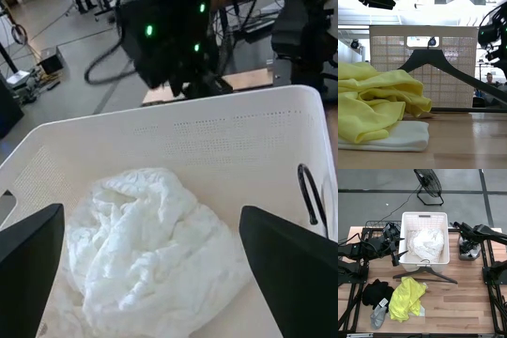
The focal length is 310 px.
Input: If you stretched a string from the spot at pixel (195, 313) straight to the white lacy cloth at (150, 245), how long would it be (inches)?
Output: 3.1 inches
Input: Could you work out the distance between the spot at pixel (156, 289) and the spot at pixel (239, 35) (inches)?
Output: 106.9 inches
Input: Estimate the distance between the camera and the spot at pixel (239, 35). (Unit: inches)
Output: 103.5 inches
